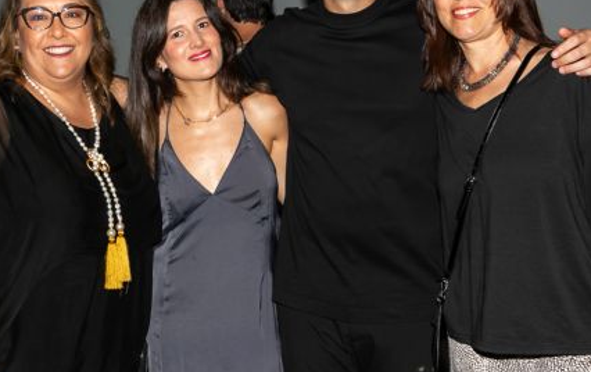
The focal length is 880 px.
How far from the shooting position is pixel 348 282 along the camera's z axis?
2.38 meters

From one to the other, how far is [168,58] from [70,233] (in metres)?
0.68

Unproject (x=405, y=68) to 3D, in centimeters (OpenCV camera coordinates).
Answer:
(30, -32, 242)

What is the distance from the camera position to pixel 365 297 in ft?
7.79

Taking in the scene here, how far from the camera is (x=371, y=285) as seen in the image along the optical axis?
2.38 metres

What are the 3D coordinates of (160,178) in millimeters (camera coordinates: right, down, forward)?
(-386, -22, 2484)

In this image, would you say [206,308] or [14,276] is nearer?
[14,276]

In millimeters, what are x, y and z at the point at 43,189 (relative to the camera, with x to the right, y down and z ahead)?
(-601, 9, 2060)

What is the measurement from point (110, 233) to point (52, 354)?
0.32 metres

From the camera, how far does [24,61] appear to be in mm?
2233

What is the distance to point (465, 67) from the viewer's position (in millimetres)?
2234

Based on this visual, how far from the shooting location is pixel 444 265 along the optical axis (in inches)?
90.7

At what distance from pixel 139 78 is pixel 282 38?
441 millimetres

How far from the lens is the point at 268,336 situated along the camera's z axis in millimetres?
2517

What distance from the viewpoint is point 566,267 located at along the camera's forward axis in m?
2.01

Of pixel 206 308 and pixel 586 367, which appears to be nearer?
pixel 586 367

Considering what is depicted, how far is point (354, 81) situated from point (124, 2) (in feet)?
14.1

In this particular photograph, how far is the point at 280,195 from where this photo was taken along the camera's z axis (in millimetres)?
2618

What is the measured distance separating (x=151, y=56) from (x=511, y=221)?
1128 millimetres

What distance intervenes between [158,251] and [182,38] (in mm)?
614

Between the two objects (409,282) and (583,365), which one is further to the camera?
(409,282)
